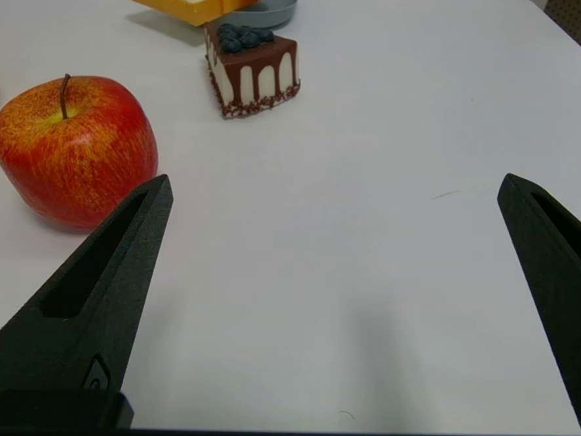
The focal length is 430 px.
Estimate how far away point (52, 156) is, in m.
0.198
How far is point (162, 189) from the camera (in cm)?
11.2
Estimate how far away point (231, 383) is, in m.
0.184
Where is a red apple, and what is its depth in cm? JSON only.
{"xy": [73, 142], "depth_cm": 20.0}
